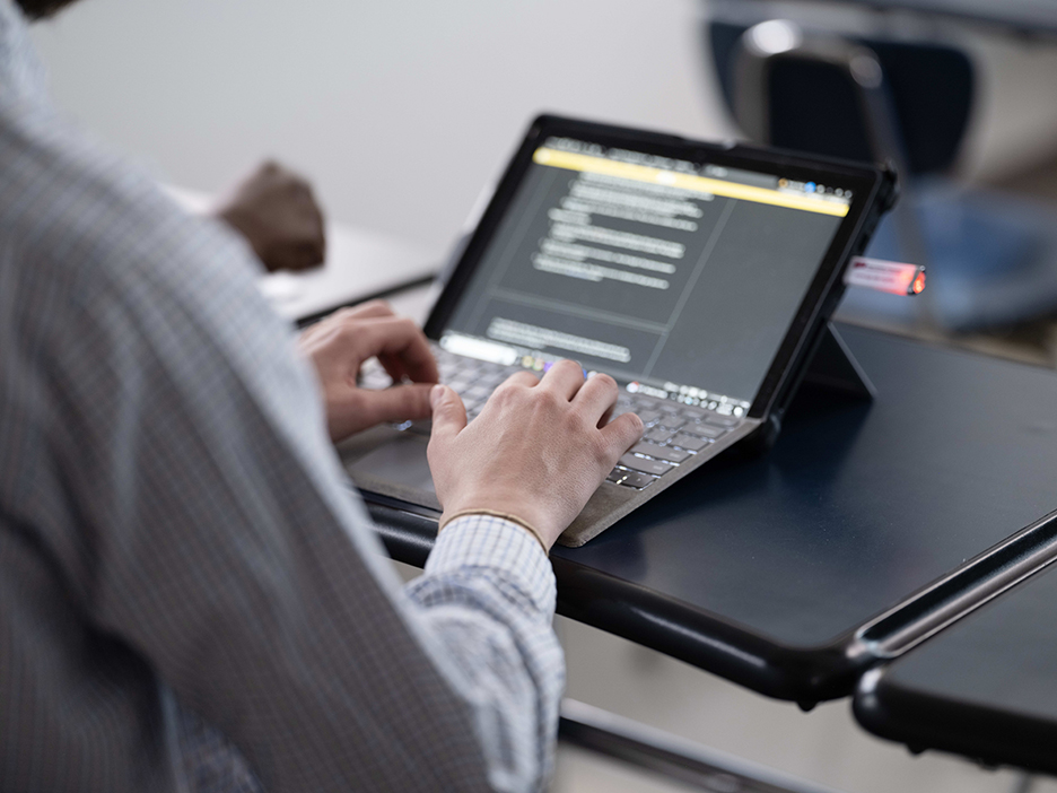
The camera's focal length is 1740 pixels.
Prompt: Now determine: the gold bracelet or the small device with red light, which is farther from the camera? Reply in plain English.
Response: The small device with red light, I'd say.

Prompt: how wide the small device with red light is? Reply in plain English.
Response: It's about 2.0 centimeters across.

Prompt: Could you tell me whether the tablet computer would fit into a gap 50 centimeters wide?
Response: Yep.

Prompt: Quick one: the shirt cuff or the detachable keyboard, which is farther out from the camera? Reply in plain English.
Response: My answer is the detachable keyboard.

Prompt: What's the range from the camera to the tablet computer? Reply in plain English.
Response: Its depth is about 122.9 centimeters.

